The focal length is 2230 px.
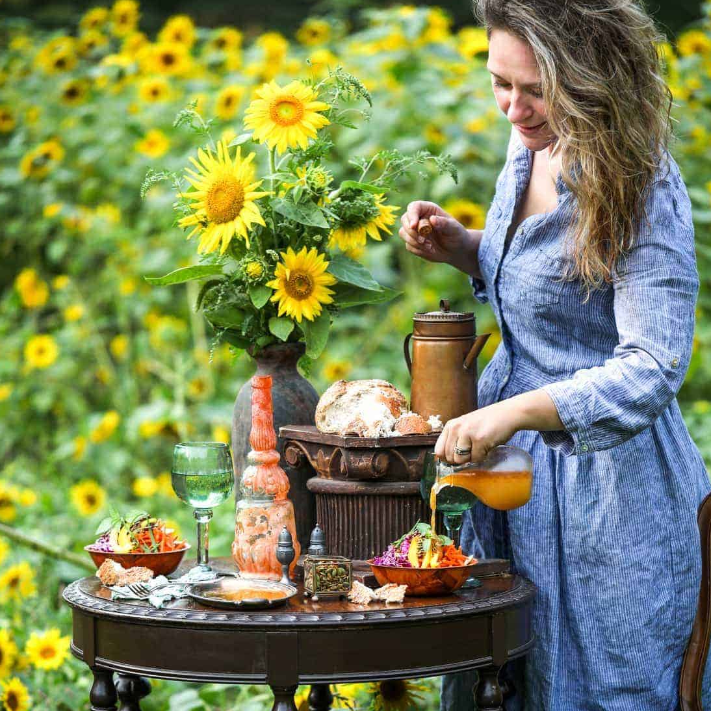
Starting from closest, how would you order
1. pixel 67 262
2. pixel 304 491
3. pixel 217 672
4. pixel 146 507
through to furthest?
pixel 217 672, pixel 304 491, pixel 146 507, pixel 67 262

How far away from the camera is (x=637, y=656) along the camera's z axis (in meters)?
3.89

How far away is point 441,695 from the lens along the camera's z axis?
453cm

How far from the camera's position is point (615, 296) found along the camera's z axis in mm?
3712

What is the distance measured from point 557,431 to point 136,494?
527cm

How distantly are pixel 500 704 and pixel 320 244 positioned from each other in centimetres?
100

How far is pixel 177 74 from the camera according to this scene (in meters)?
9.48

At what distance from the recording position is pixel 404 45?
9037 mm

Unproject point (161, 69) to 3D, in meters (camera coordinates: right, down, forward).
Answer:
(-0.80, -1.18, 9.19)

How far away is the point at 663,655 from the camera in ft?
13.0

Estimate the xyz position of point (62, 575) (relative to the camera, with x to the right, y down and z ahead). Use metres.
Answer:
(-0.89, 0.67, 6.76)

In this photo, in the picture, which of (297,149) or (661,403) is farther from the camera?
(297,149)

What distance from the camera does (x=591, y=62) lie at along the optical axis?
3.71 metres

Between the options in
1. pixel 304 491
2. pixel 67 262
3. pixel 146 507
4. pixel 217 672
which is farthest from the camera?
pixel 67 262

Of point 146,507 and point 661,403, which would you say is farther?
point 146,507

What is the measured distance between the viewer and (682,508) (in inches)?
156

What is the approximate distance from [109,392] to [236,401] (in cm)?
555

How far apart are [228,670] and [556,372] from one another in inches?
38.5

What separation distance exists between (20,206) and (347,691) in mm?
5197

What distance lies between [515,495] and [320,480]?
1.39 ft

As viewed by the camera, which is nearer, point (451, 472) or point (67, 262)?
point (451, 472)

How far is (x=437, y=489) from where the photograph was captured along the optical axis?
365 cm

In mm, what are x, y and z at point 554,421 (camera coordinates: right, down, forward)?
(317, 105, 3562)
